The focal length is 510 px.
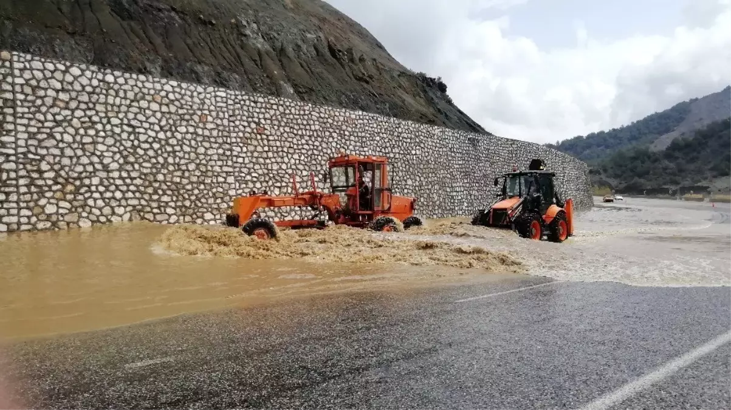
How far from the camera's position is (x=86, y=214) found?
12336mm

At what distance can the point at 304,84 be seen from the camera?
1075 inches

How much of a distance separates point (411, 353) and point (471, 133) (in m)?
23.9

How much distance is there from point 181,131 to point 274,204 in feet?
13.3

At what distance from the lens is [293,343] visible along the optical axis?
4.46 metres

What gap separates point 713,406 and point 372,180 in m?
11.9

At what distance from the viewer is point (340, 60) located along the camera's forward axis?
32.3 metres

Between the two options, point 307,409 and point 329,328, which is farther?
point 329,328

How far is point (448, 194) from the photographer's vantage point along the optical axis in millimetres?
24703

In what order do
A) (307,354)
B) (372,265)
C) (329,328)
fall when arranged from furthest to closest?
(372,265), (329,328), (307,354)

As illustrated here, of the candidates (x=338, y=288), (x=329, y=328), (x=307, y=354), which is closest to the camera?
(x=307, y=354)

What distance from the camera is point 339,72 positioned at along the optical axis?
31.1 meters

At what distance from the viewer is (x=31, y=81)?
11.8m

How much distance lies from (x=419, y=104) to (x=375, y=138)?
16.9 m

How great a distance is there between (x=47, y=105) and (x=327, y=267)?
8.16m

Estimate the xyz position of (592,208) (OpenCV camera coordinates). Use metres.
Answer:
(19.82, 0.27, 44.69)

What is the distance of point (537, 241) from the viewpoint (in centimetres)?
1302

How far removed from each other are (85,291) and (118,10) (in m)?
20.7

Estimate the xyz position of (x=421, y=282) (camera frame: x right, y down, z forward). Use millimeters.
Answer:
(862, 1199, 7875)

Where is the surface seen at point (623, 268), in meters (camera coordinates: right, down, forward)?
(4.84, 1.20, 9.60)

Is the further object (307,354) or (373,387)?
(307,354)

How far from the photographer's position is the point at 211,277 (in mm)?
7809

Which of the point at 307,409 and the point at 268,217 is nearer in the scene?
the point at 307,409
